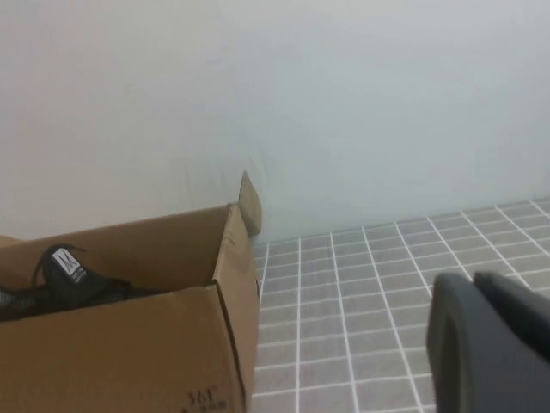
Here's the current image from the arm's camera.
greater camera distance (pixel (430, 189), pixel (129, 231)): pixel (430, 189)
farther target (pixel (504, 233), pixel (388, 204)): pixel (388, 204)
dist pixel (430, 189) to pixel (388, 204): 6 centimetres
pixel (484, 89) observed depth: 71 centimetres
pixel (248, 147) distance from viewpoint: 75 centimetres
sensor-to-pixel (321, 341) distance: 51 centimetres
